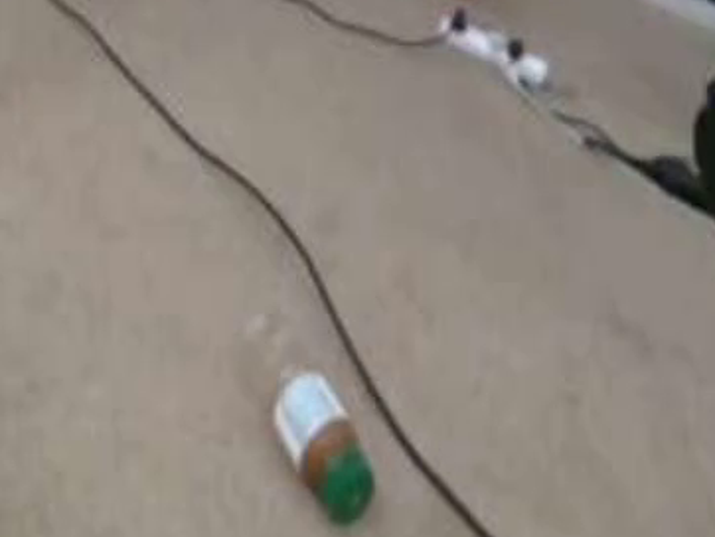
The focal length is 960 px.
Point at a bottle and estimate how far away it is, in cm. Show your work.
Position in the image: (320, 441)
Edge pixels: (257, 321), (360, 516)
Apparent size = √((360 - 257)² + (516 - 321)²) = 221 px
Physical size ≈ 16.2 cm
Distance from the camera = focal length · physical size / apparent size = 960 · 16.2 / 221 = 70.4 cm
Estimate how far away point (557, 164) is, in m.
1.51
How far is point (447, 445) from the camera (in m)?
0.81
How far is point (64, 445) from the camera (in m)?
0.67
